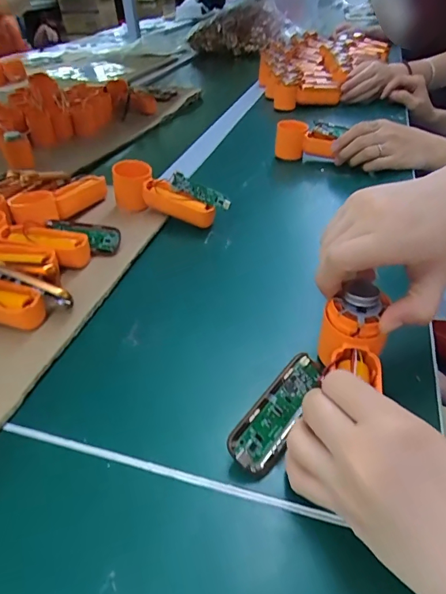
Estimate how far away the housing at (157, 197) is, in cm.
48.0
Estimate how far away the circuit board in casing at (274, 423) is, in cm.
25.6
